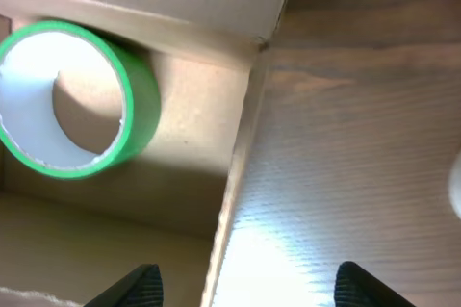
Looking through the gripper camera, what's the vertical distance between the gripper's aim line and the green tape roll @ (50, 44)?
up: 6.3 cm

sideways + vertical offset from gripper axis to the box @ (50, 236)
left: 13.0 cm, down: 5.2 cm

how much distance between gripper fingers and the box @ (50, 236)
16.9 cm

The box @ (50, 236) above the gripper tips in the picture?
yes

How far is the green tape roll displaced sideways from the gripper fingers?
left: 12.5 cm

